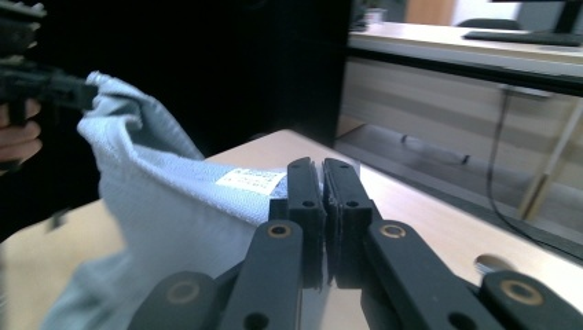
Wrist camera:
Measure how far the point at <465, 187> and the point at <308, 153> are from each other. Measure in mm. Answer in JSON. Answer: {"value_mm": 1310}
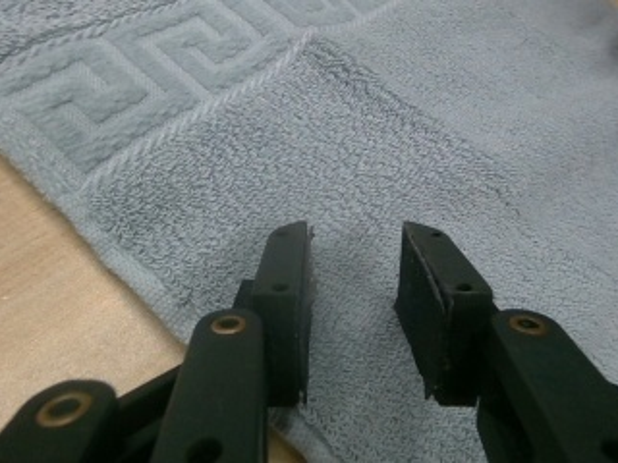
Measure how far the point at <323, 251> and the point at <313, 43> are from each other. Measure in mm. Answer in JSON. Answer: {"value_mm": 100}
